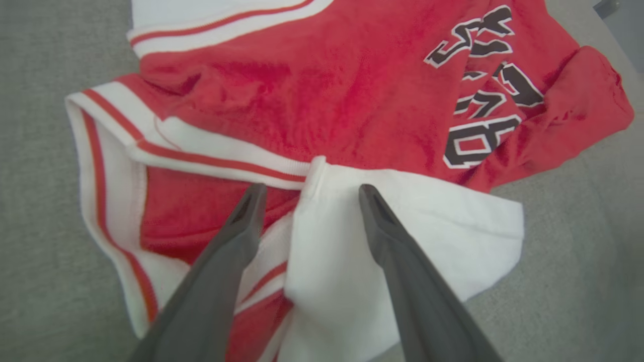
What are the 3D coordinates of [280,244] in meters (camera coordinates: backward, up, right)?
(-0.100, -0.028, -0.016)

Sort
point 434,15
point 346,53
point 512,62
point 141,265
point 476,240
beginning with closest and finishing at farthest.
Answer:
point 141,265, point 476,240, point 346,53, point 434,15, point 512,62

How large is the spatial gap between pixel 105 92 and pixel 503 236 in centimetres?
18.2

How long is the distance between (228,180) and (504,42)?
0.197 meters

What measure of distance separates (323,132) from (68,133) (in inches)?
4.38

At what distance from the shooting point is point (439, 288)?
6.1 cm

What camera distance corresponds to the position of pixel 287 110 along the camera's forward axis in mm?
113

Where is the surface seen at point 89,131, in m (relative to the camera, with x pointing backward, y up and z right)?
(-0.097, 0.018, -0.095)

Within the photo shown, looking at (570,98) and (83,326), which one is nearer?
(83,326)

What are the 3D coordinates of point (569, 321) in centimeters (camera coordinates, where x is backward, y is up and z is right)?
(-15.5, -9.8, 16.7)

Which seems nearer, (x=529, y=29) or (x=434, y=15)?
(x=434, y=15)

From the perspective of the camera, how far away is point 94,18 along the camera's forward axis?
0.118m

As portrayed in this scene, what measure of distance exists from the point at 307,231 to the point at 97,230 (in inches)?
3.17

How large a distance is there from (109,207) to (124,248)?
0.056 feet

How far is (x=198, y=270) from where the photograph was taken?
0.213 ft

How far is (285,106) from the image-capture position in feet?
0.369

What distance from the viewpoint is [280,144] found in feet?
0.368

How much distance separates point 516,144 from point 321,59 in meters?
0.124

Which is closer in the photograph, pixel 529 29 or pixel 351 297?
pixel 351 297

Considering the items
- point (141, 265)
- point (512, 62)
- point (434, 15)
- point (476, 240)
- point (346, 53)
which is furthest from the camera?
point (512, 62)

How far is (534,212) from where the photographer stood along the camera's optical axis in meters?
0.161

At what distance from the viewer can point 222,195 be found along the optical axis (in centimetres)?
10.4

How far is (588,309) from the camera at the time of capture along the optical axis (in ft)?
0.535
